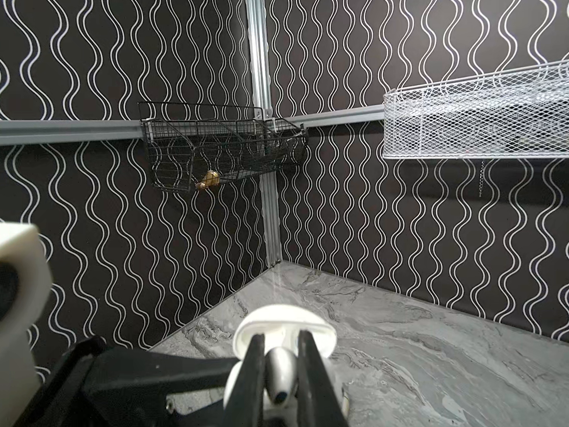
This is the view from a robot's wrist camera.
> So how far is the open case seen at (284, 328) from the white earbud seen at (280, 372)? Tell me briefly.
Around 3 cm.
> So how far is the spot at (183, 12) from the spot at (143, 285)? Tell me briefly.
Around 55 cm.
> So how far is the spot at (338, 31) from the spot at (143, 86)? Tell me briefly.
Around 45 cm.
